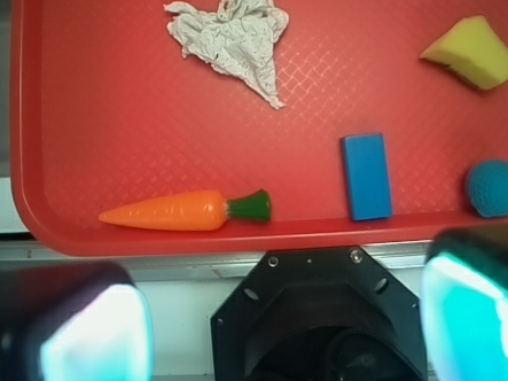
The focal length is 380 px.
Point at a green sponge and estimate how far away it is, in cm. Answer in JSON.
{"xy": [470, 55], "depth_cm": 26.5}
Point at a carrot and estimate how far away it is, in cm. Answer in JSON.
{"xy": [185, 209], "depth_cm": 26.7}
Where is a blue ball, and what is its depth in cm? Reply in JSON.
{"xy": [498, 187], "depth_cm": 26.4}
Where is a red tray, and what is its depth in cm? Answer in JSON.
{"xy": [284, 235], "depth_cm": 26.6}
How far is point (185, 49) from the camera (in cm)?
28.5
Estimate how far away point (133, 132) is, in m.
0.283
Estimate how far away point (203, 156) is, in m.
0.284
